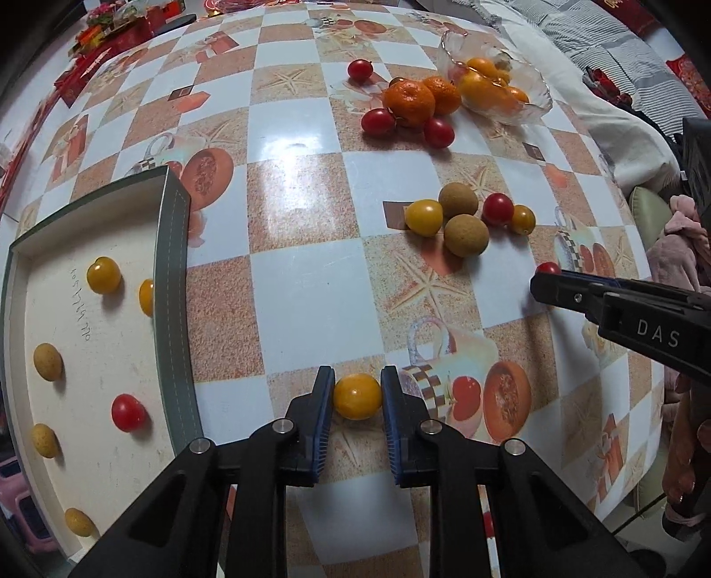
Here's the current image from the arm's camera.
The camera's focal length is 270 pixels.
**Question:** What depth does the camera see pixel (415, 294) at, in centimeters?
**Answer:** Close to 15.1 centimeters.

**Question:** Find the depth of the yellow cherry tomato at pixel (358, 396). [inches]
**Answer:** Depth: 4.2 inches.

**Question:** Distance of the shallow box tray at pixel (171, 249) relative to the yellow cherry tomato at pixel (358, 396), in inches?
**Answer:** My estimate is 4.6 inches.

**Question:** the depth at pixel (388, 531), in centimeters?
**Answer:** It's 12.2 centimeters away.

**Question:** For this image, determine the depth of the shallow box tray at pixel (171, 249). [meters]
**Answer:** It's 0.115 meters away.

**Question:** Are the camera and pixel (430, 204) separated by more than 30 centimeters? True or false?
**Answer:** false

